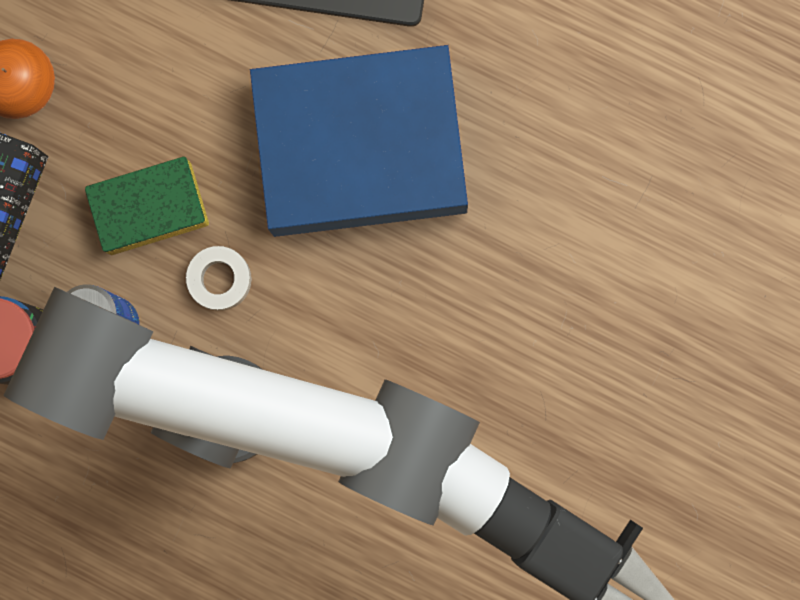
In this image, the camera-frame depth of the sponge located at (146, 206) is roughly 1.73 m.
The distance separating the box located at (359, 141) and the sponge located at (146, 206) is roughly 0.21 m.
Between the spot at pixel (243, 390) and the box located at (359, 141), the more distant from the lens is the box located at (359, 141).
